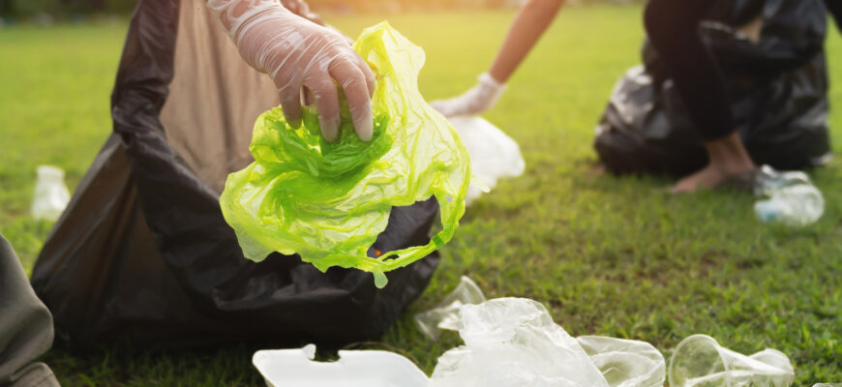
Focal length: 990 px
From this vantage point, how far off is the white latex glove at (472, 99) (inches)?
88.1 in
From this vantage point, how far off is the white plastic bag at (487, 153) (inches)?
91.7 in
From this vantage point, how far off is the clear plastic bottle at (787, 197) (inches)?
89.3 in
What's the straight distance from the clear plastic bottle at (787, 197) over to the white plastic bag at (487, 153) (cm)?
69.5 cm
